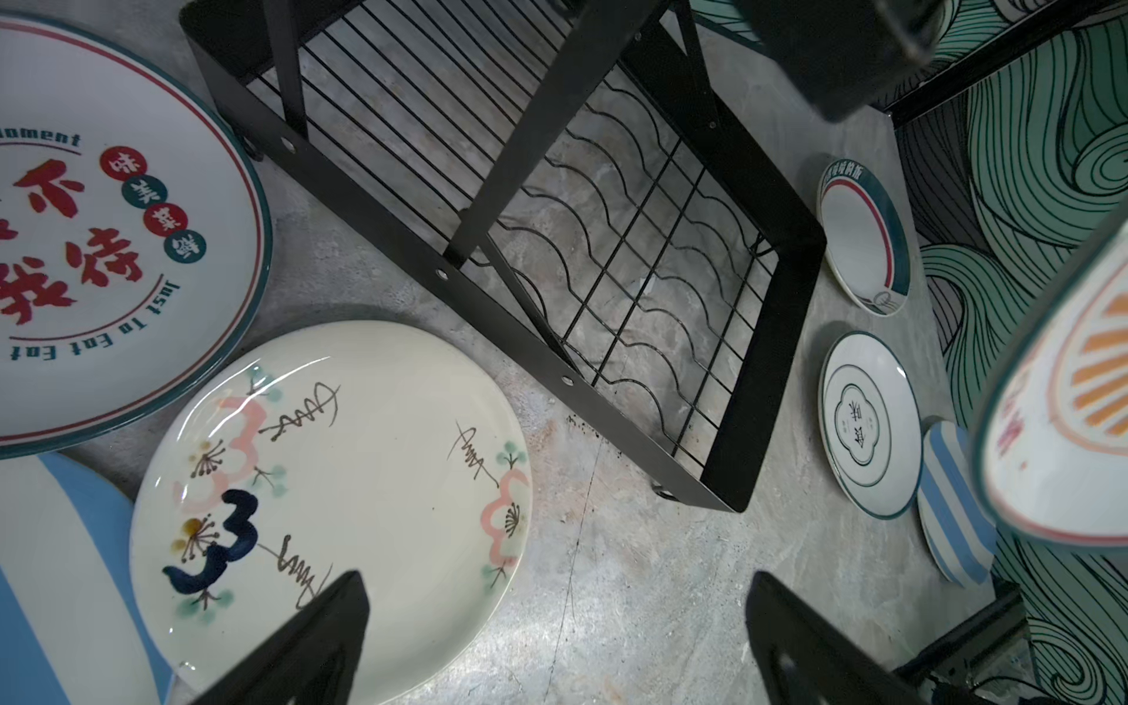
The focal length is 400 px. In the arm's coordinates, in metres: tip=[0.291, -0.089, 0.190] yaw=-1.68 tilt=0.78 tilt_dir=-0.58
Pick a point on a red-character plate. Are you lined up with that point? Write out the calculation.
Red-character plate: at (91, 244)
Spot straight below the gripper: (438, 505)
Offset right in the image ≈ -0.180 m
Offset up in the image ≈ 0.130 m
Image right, in the arm's axes = (cos(yaw), sin(yaw)) = (cos(-1.68), sin(-1.68)) = (-0.109, -0.994)
Image up, in the arm's axes = (-sin(yaw), cos(yaw)) = (0.994, -0.109)
Move = offset right * image right + offset up * image up = -0.180 * (-0.109, -0.994) + 0.130 * (0.994, -0.109) = (0.149, 0.165) m
New position = tip + move = (0.291, -0.089) + (0.149, 0.165) = (0.440, 0.076) m
Length of the move = sqrt(0.149^2 + 0.165^2) = 0.222 m
Lined up (within 0.02 m)? 0.222 >= 0.02, so no
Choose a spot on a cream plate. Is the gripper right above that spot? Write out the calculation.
Cream plate: at (341, 488)
Spot straight below the gripper: (438, 505)
Offset right in the image ≈ -0.057 m
Offset up in the image ≈ 0.012 m
Image right, in the arm's axes = (cos(yaw), sin(yaw)) = (cos(-1.68), sin(-1.68)) = (-0.109, -0.994)
Image up, in the arm's axes = (-sin(yaw), cos(yaw)) = (0.994, -0.109)
Move = offset right * image right + offset up * image up = -0.057 * (-0.109, -0.994) + 0.012 * (0.994, -0.109) = (0.018, 0.055) m
New position = tip + move = (0.291, -0.089) + (0.018, 0.055) = (0.309, -0.034) m
Length of the move = sqrt(0.018^2 + 0.055^2) = 0.058 m
Lined up (within 0.02 m)? 0.058 >= 0.02, so no
